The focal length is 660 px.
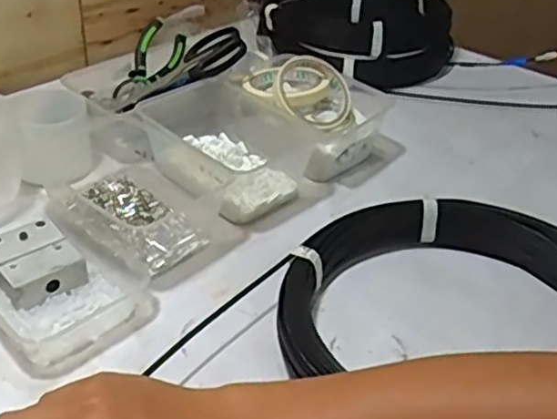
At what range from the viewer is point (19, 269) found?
537 millimetres

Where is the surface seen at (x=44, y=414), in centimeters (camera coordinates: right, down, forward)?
(-12.4, 10.9, 34.9)

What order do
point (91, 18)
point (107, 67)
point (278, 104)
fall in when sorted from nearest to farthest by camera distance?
1. point (278, 104)
2. point (107, 67)
3. point (91, 18)

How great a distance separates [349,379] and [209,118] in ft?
1.521

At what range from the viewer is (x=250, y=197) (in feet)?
2.133

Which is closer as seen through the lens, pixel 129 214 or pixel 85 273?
pixel 85 273

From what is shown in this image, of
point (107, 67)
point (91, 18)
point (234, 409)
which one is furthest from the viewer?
point (91, 18)

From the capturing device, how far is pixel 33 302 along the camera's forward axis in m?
0.532

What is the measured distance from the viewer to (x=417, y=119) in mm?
801

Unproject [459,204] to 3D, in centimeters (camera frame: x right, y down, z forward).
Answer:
(16.3, -0.5, 60.7)

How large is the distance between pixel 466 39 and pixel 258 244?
1.477m

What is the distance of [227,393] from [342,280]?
0.689ft

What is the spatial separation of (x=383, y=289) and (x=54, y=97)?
0.382 m

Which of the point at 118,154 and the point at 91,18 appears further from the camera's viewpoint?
the point at 91,18

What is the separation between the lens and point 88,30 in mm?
1040

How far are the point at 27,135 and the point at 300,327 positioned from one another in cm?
35.1

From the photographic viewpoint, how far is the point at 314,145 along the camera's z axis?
2.234 ft

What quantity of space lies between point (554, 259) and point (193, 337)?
31.3cm

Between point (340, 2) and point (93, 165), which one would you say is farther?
point (340, 2)

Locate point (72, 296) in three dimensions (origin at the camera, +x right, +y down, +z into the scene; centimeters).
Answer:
(-17.2, 7.3, 55.1)

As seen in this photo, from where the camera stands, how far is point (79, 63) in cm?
104.5

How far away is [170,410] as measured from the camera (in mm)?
365

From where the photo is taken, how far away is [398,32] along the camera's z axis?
103.0cm
